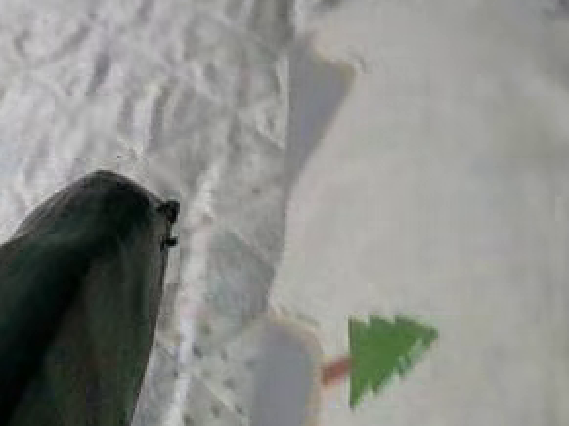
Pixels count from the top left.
<question>how far away is point <264, 415> from the camera in this shot</question>
<answer>~385 mm</answer>
<question>how far away is point <456, 256> from the camera in this shot</question>
<answer>~353 mm</answer>
<question>how far away is point <264, 157> from the camera in this shot</question>
<answer>~666 mm</answer>
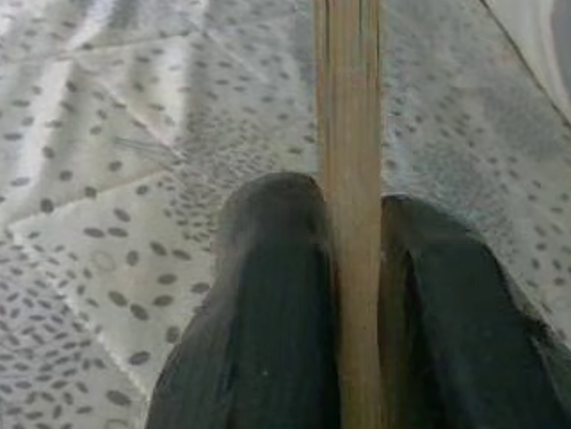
<question>how far away is point <148, 285> from the camera in this shot</question>
<answer>~306 mm</answer>
<question>how far away is point <422, 95> from the camera in this shot</question>
<answer>~505 mm</answer>
<question>how far away is point <136, 162> from the camera in this shot</question>
<answer>~356 mm</answer>
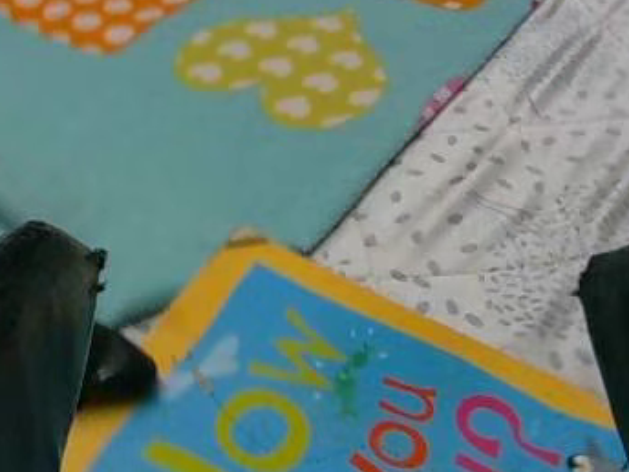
<question>how far away is point <406, 469> from the camera in this shot</question>
<answer>~262 mm</answer>
<question>how far away is point <518, 410> from the camera in this shot</question>
<answer>~281 mm</answer>
<question>how far away is point <609, 308> from the camera in this shot</question>
<answer>~95 mm</answer>
